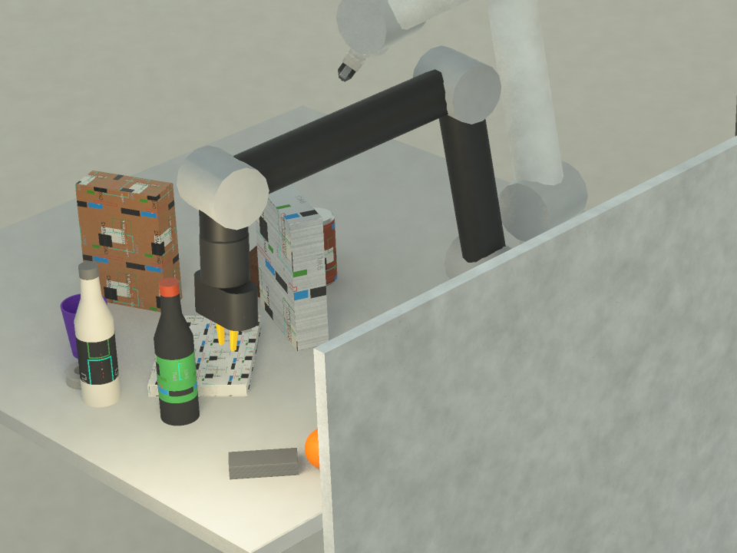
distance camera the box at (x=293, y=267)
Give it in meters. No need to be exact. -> 3.6
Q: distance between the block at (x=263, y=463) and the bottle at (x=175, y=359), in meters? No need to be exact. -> 0.2
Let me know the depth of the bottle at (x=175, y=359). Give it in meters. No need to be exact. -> 3.4
